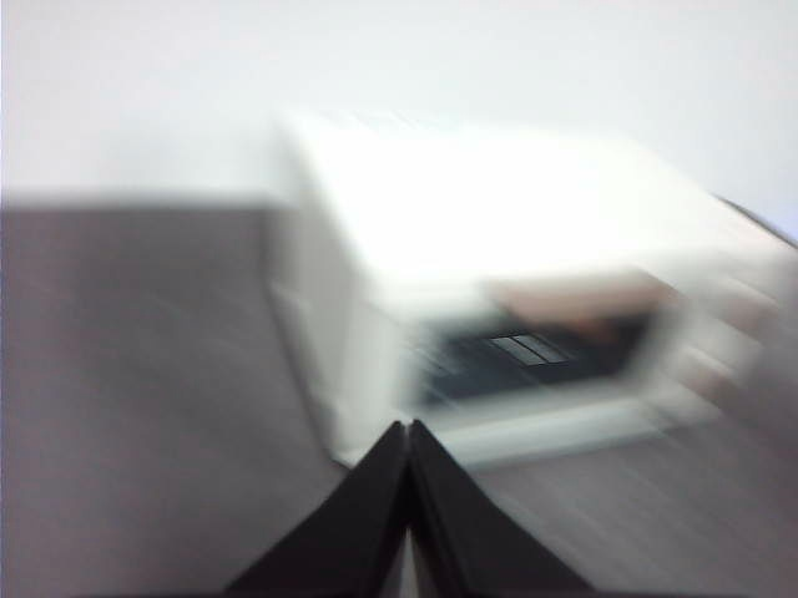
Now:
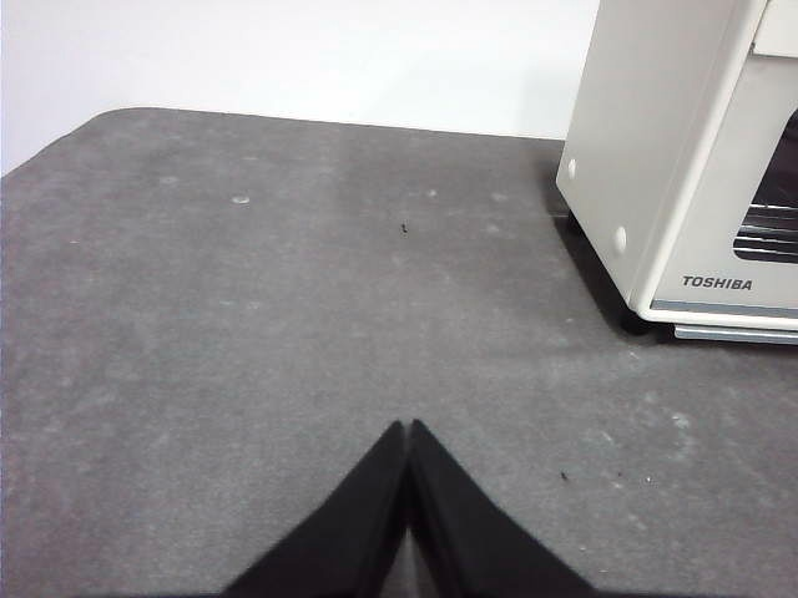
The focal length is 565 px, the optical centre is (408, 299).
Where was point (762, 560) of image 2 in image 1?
out of view
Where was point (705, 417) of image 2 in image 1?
hidden
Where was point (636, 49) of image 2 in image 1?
[318, 244]
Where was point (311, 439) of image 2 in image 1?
out of view
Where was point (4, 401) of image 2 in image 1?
out of view
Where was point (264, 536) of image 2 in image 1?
out of view
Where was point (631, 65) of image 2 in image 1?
[317, 253]
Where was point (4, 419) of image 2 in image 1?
out of view
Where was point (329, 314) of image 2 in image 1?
[60, 511]
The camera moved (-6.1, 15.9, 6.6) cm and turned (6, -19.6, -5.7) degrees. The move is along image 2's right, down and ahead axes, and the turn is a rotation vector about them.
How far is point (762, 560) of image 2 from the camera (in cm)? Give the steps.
Same point in image 1: out of view, so can't triangulate
Depth by eye ≈ 23.9 cm
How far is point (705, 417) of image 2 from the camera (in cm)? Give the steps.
Same point in image 1: hidden, so can't triangulate
Depth by eye ≈ 30.9 cm
